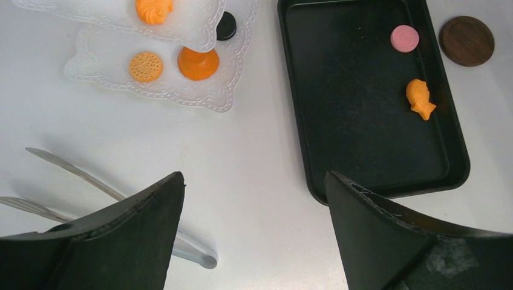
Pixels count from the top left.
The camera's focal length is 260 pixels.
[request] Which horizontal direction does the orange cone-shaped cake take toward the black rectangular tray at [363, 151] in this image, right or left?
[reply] right
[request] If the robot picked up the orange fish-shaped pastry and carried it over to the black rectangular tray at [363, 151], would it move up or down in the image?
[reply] down
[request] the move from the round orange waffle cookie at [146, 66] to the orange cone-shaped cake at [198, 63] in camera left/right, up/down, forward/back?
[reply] 7.9cm right / 0.3cm up / 0.4cm back
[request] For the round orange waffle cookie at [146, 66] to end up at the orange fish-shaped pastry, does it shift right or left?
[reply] right
